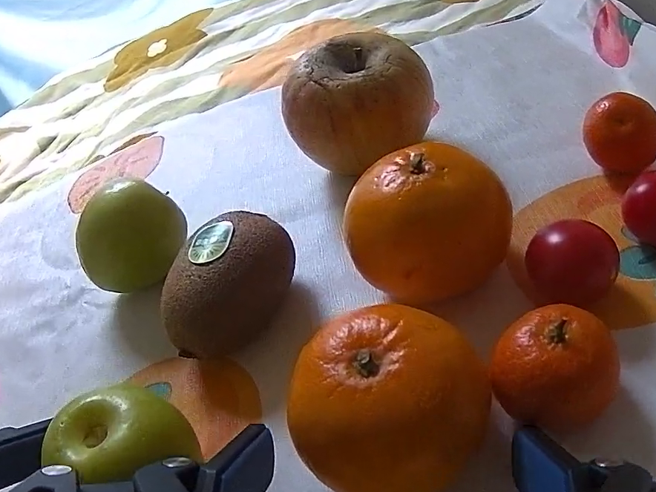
the kiwi real-world length: 63mm.
camera-to-kiwi distance: 196mm.
required jaw opening for the kiwi: 44mm.
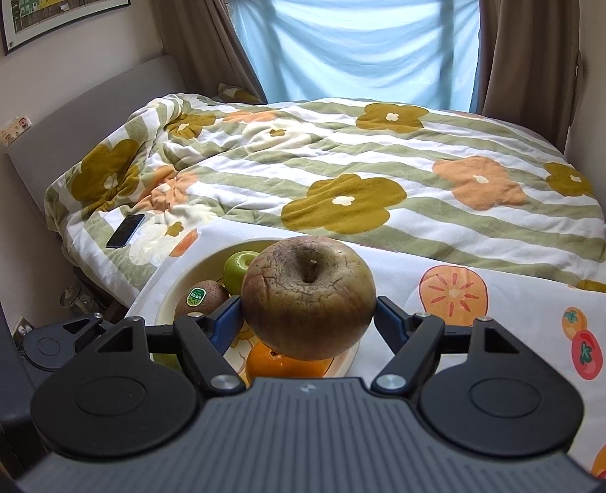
camera-to-dark phone distance: 697mm.
required jaw opening for the large wrinkled brown apple at pixel column 308, row 295: 60mm.
